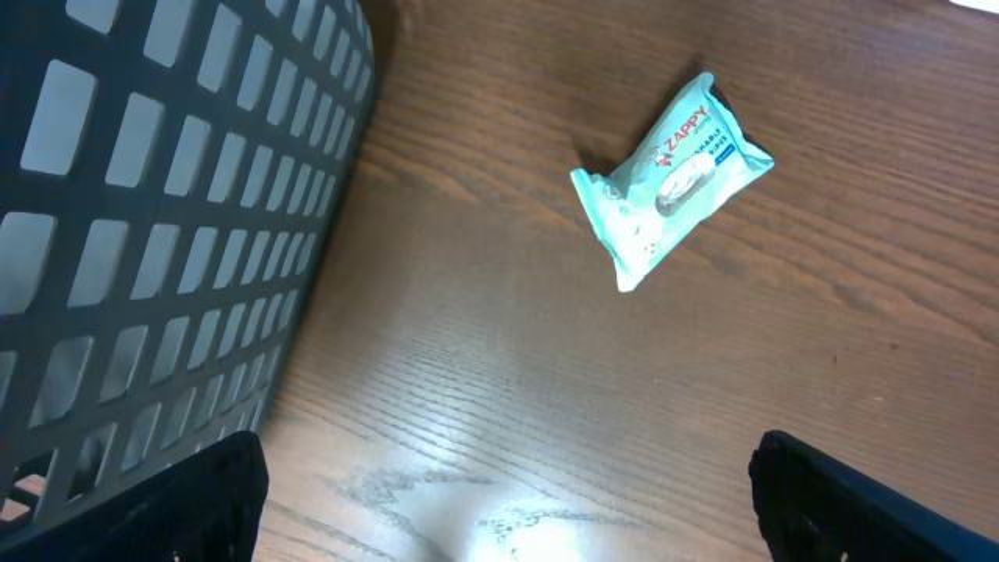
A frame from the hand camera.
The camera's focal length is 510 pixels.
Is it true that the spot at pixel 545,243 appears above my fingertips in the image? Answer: yes
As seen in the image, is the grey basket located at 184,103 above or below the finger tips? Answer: above
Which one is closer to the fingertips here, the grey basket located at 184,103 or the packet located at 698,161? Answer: grey basket
